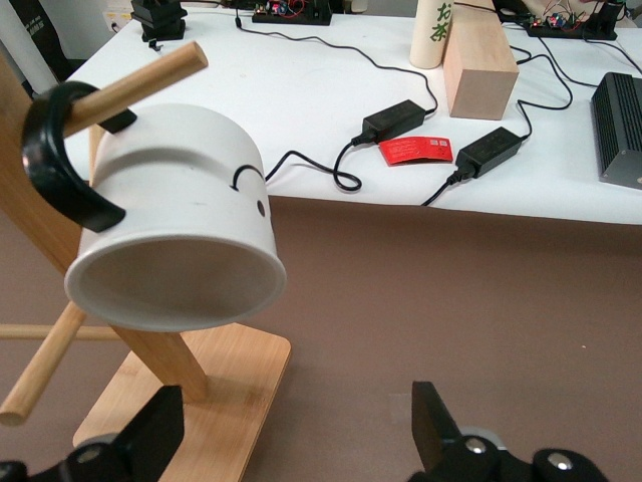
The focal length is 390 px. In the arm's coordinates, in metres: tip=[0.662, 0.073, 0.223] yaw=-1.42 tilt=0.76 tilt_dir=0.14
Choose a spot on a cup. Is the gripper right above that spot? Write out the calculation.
Cup: pixel (171, 232)
Where the gripper would land: (314, 474)
Offset right in the picture ≈ -0.046 m
Offset up in the picture ≈ 0.041 m
Picture right, in the arm's axes = (cos(yaw), sin(yaw)) = (cos(-1.42), sin(-1.42)) = (0.150, -0.989)
Picture up, in the arm's axes = (-sin(yaw), cos(yaw)) = (0.989, 0.150)
Move = offset right * picture right + offset up * picture up = -0.046 * (0.150, -0.989) + 0.041 * (0.989, 0.150) = (0.034, 0.052) m
New position = tip + move = (0.662, 0.073) + (0.034, 0.052) = (0.696, 0.125) m
Distance to move = sqrt(0.034^2 + 0.052^2) = 0.062 m
Lined up (within 0.02 m)? 0.062 >= 0.02, so no
